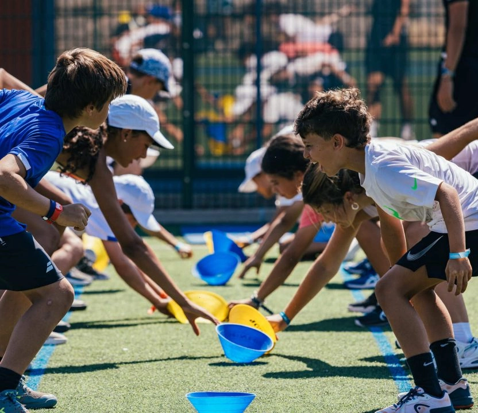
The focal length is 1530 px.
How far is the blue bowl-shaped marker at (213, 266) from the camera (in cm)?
1154.8
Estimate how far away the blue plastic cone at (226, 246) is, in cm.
1261.8
